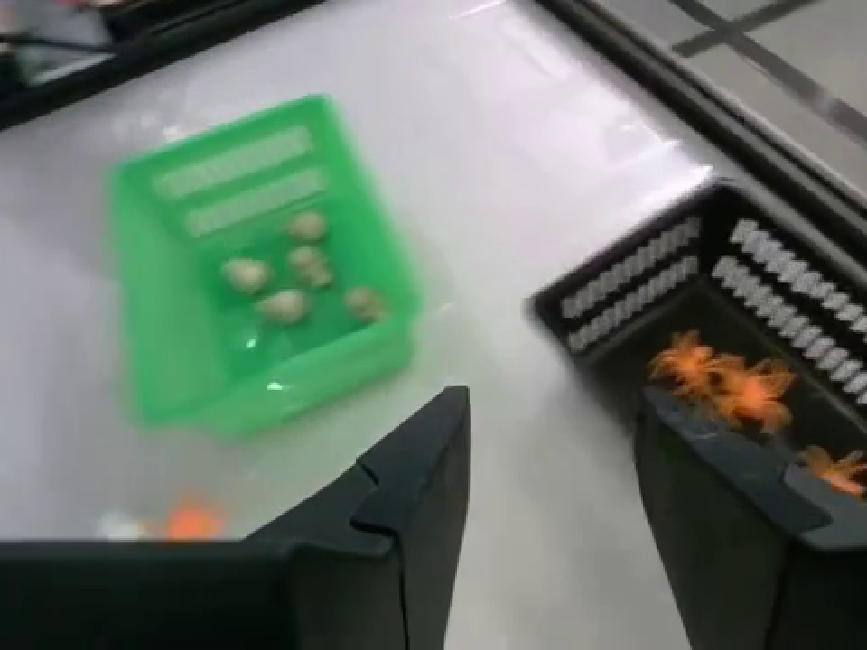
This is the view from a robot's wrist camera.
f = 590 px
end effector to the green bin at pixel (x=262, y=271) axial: 19 centimeters
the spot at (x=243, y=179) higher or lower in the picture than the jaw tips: Higher
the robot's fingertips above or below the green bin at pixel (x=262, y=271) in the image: Below
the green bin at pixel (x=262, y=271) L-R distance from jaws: Left: 14 centimeters
